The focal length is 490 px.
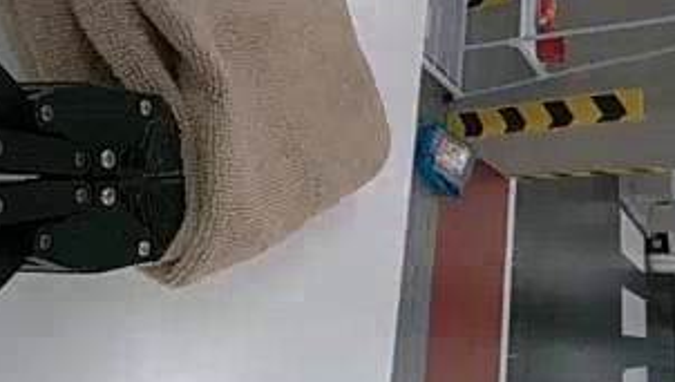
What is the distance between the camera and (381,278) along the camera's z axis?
375mm

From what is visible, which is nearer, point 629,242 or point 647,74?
point 647,74

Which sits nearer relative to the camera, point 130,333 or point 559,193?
point 130,333

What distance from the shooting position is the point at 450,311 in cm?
223.3

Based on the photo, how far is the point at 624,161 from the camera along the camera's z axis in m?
2.234

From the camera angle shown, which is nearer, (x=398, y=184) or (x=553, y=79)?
(x=398, y=184)

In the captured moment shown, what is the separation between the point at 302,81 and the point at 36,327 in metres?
0.162

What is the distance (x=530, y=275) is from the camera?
3.134 metres

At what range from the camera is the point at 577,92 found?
1858 mm

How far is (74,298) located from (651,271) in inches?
347.72

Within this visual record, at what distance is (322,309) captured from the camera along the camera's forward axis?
0.323m

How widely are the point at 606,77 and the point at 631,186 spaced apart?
4858mm

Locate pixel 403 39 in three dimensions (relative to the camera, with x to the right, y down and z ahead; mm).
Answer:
(57, -131, 411)

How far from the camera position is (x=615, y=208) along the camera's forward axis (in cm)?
553.6

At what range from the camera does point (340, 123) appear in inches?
11.06

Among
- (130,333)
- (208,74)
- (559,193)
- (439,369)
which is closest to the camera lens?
(208,74)

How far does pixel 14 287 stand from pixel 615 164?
2578 mm

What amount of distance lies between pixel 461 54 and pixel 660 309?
8081 millimetres

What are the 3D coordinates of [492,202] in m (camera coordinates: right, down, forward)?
(0.868, 0.061, 2.682)

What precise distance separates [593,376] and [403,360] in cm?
329.2

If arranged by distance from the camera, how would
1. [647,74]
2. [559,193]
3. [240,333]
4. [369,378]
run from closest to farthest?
[240,333] < [369,378] < [647,74] < [559,193]

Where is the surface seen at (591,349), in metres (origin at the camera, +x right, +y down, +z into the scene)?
(2.280, 1.425, 4.298)

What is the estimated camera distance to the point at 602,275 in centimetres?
477.1
